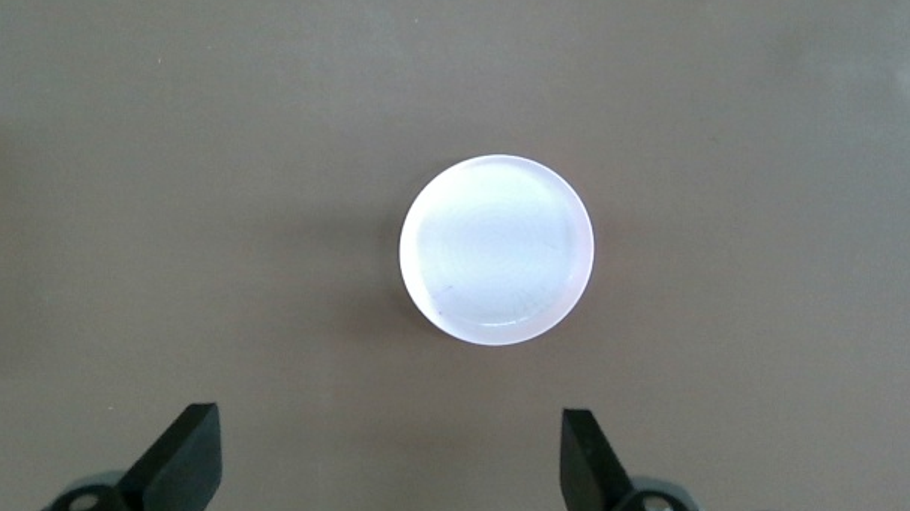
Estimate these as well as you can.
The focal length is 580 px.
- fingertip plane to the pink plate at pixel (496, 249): 40 centimeters
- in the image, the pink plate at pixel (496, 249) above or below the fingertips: Above
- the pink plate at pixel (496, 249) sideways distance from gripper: Right: 8 centimeters
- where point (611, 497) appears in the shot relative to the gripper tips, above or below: Below
